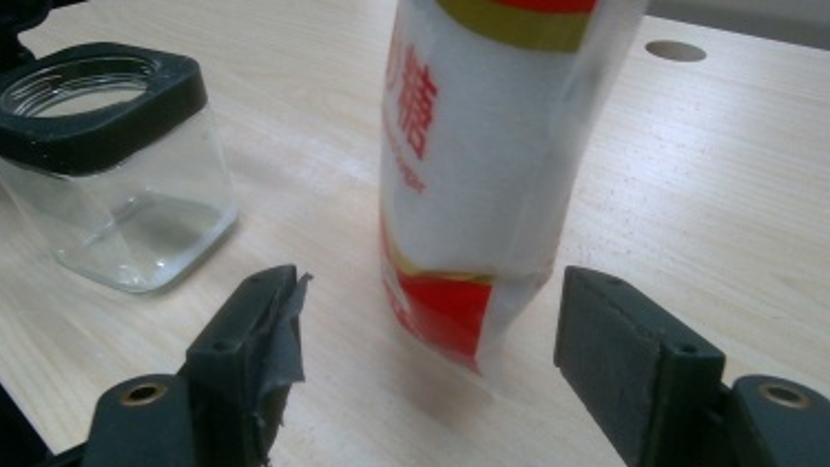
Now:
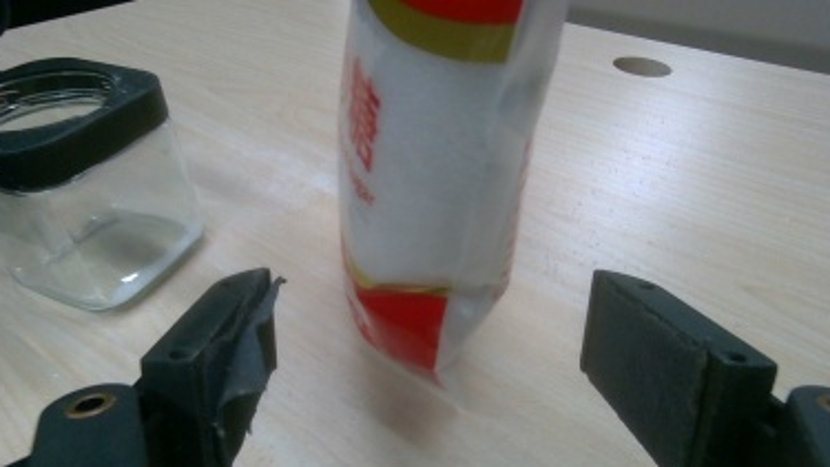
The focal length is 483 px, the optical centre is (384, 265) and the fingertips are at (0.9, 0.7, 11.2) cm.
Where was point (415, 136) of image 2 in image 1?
[473, 124]
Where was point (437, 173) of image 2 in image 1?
[493, 162]
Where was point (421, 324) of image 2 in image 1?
[463, 311]
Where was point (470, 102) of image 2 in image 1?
[534, 92]
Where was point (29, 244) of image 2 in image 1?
[72, 226]
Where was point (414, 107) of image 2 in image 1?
[474, 95]
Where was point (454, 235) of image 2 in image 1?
[506, 224]
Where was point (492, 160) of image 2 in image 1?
[552, 150]
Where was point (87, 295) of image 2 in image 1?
[127, 277]
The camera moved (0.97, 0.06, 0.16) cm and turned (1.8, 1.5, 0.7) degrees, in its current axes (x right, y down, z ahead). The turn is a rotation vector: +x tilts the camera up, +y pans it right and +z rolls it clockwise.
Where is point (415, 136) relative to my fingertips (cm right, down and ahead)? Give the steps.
Match in image 1: (473, 124)
Lens distortion: small
Corrected for the turn = (473, 124) rotated by (-1.8, -1.5, -0.7) degrees = (458, 140)
Parallax in x = 458 - 415 = 43 px
Pixels from centre = 458 - 384 = 74 px
Depth = (focal length · move right - pixels from centre · move ahead) / parallax = (483 · 0.97 - 74 · 0.16) / 43 = (468.51 - 11.84) / 43 = 456.67 / 43 = 10.6 cm
Right of the camera = (x - centre x) · depth / focal length = (415 - 384) · 10.6 / 483 = 0.7 cm
Down from the camera = (y - centre y) · depth / focal length = (136 - 265) · 10.6 / 483 = -2.8 cm
Offset = (right, down, depth) - fingertips = (0.7, -2.8, 10.6) - (0.9, 0.7, 11.2) = (-0.2, -3.5, -0.6) cm
Between the fingers? no
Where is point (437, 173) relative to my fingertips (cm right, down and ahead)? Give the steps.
Match in image 1: (493, 162)
Lens distortion: small
Corrected for the turn = (493, 162) rotated by (-1.8, -1.5, -0.7) degrees = (478, 177)
Parallax in x = 478 - 437 = 41 px
Pixels from centre = 478 - 384 = 94 px
Depth = (focal length · move right - pixels from centre · move ahead) / parallax = (483 · 0.97 - 94 · 0.16) / 41 = (468.51 - 15.04) / 41 = 453.47 / 41 = 11.1 cm
Right of the camera = (x - centre x) · depth / focal length = (437 - 384) · 11.1 / 483 = 1.2 cm
Down from the camera = (y - centre y) · depth / focal length = (173 - 265) · 11.1 / 483 = -2.1 cm
Offset = (right, down, depth) - fingertips = (1.2, -2.1, 11.1) - (0.9, 0.7, 11.2) = (0.3, -2.8, -0.1) cm
Between the fingers? no
